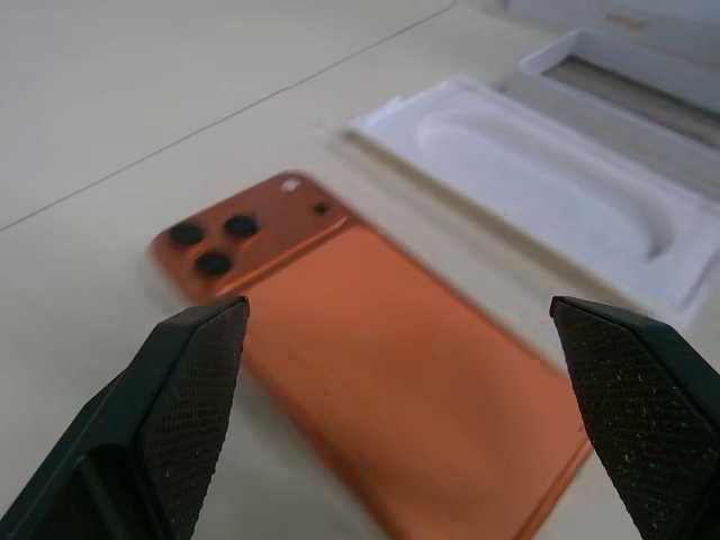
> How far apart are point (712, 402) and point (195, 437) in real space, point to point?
Roughly 7.6 centimeters
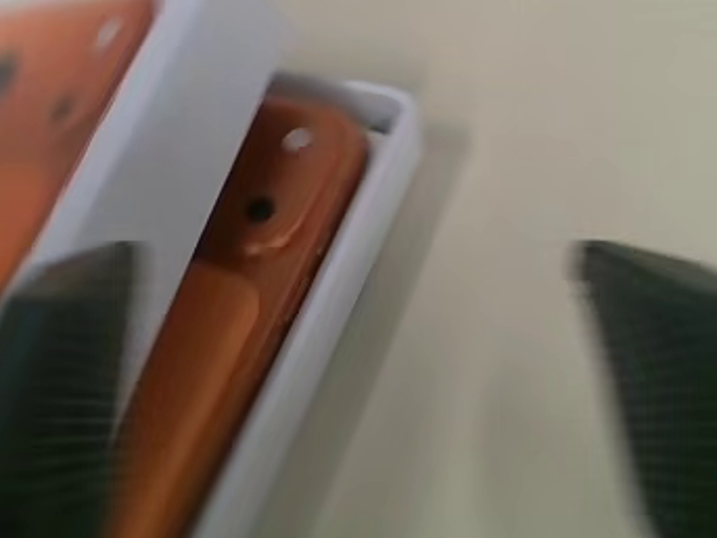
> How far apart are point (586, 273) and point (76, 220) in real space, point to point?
Roughly 8.1 centimeters
